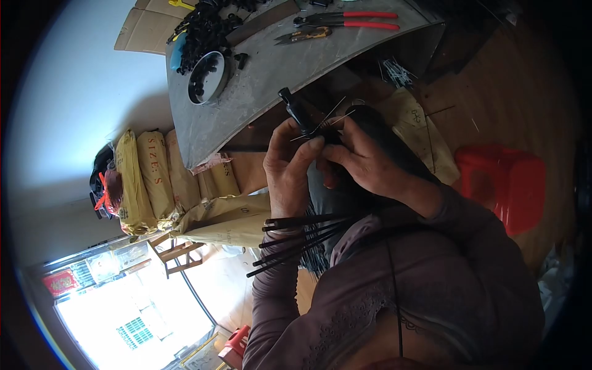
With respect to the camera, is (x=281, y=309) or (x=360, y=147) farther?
(x=281, y=309)

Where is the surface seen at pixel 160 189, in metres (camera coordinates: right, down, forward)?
(-0.819, 0.035, 0.905)

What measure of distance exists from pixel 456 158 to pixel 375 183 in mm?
983

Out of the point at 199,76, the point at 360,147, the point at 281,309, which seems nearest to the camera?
the point at 360,147

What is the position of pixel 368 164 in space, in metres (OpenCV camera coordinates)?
(0.083, -0.022, 0.216)

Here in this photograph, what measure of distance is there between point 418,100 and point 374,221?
88.2 centimetres

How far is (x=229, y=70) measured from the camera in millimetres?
367

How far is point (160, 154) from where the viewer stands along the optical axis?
99.6 cm

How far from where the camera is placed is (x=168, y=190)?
0.96 metres

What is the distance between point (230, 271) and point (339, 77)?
6.722ft

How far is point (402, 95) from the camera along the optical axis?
87.4 cm

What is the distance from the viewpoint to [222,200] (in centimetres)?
109.6

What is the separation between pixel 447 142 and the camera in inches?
32.20

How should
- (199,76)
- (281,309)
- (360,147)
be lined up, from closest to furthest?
(360,147) → (281,309) → (199,76)

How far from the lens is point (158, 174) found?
927 mm

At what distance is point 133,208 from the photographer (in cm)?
76.7

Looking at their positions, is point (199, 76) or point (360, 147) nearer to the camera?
point (360, 147)

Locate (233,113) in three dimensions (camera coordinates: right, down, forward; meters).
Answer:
(-0.143, -0.152, 0.376)

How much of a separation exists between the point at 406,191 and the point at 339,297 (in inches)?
6.45

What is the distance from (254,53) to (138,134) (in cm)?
134.6

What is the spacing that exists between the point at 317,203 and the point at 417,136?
2.552 ft

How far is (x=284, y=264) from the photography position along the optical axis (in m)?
0.28
